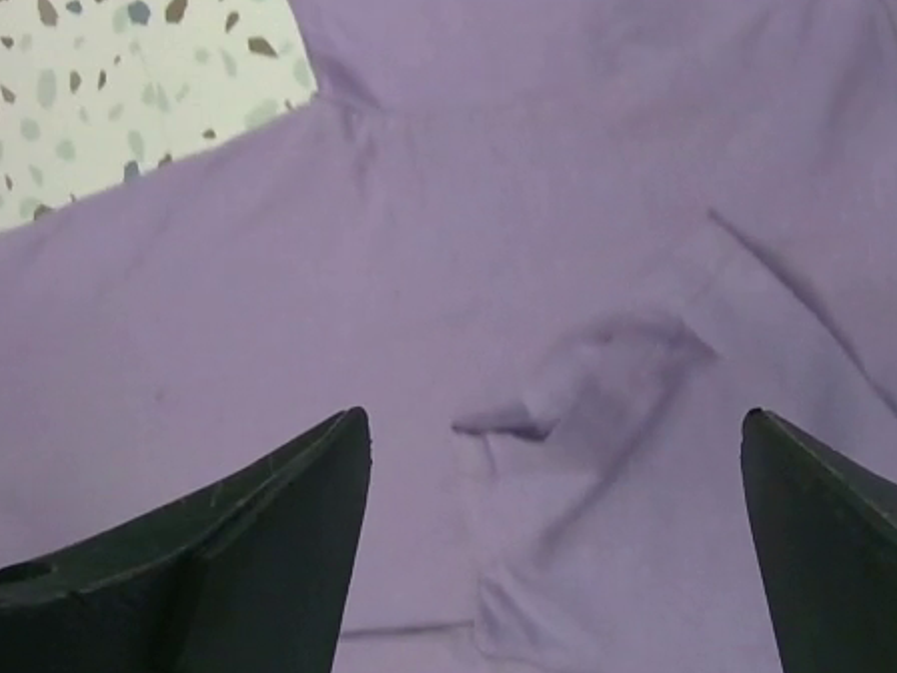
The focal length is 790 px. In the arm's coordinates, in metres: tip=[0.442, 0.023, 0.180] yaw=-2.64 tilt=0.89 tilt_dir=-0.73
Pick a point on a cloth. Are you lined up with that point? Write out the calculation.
Cloth: at (585, 241)
Going straight down, the gripper lands at: (723, 359)
Offset right in the picture ≈ -0.056 m
Offset up in the picture ≈ 0.046 m
Picture right, in the arm's axes = (cos(yaw), sin(yaw)) = (cos(-2.64), sin(-2.64)) = (-0.877, -0.481)
Picture up, in the arm's axes = (-sin(yaw), cos(yaw)) = (0.481, -0.877)
Move = offset right * picture right + offset up * picture up = -0.056 * (-0.877, -0.481) + 0.046 * (0.481, -0.877) = (0.071, -0.013) m
New position = tip + move = (0.442, 0.023) + (0.071, -0.013) = (0.513, 0.010) m
Distance to move = sqrt(0.071^2 + (-0.013)^2) = 0.072 m
Lined up (within 0.02 m)? 0.072 >= 0.02, so no
